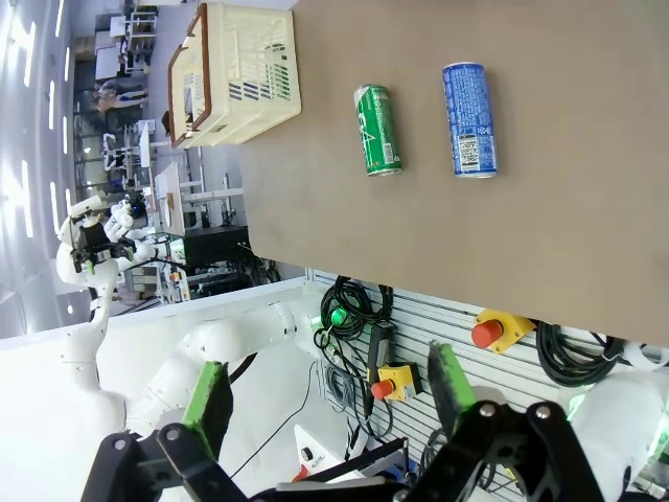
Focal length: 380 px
Edge to edge, the green can at (378,130) spans 0.05 m.
Of the Shopping basket at (239,72) and the green can at (378,130), the camera is farther from the Shopping basket.
The segment joining the blue can at (468,118) and the green can at (378,130) has a length of 0.16 m.
The blue can at (468,118) is at a depth of 0.39 m.
